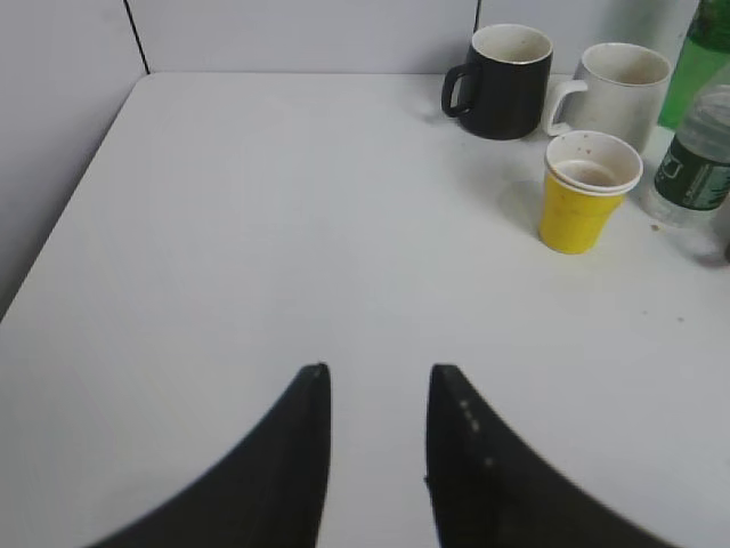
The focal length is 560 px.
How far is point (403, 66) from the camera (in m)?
0.680
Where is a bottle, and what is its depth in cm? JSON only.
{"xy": [705, 50], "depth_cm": 53.8}
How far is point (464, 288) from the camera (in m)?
0.454
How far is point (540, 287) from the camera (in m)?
0.456
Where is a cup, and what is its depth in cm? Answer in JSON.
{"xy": [503, 74], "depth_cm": 54.2}
